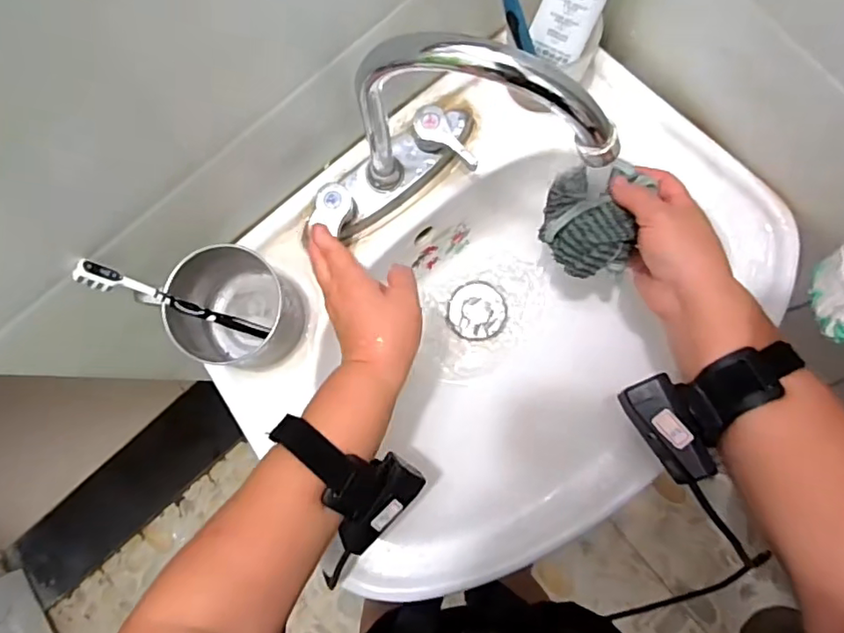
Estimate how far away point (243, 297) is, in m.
0.45
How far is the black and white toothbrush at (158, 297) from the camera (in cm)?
45.3
